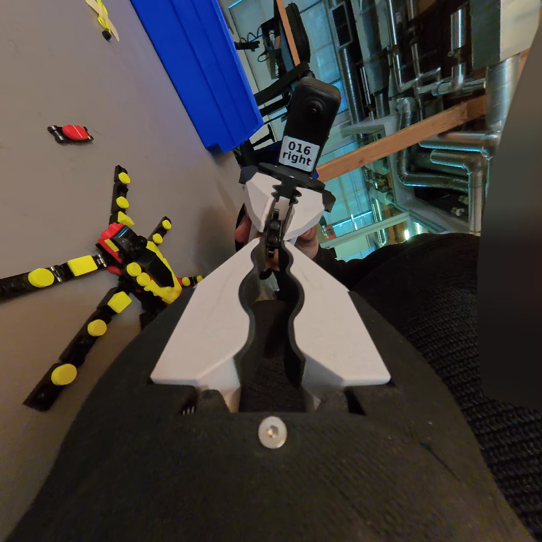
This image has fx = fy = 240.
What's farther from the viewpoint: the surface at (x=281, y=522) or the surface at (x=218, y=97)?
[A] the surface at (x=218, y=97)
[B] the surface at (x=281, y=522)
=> A
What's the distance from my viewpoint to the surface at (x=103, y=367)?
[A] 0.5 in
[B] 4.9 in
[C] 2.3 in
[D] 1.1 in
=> B
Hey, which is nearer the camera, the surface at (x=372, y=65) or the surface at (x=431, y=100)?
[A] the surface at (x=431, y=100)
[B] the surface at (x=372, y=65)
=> A
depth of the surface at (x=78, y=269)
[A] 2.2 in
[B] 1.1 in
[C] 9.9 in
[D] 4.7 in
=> D
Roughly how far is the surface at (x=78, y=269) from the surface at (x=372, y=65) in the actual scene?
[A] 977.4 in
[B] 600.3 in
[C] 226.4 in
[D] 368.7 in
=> C
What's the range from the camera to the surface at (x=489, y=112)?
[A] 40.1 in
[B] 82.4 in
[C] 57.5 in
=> B
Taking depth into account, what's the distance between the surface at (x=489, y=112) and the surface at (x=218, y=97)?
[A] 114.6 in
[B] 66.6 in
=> A
